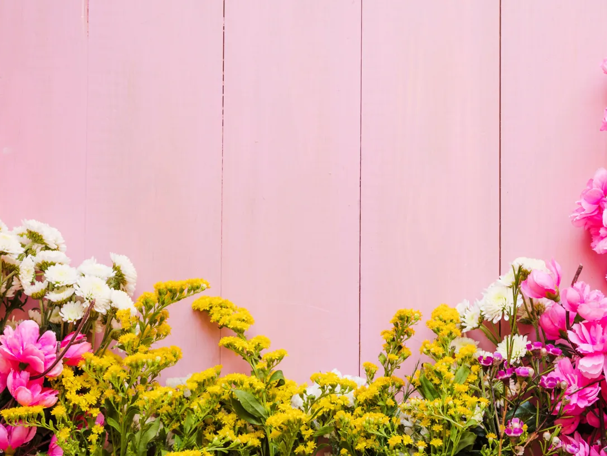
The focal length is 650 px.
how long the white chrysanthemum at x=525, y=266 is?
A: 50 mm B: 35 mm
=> B: 35 mm
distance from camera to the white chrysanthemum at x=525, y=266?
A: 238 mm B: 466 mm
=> B: 466 mm
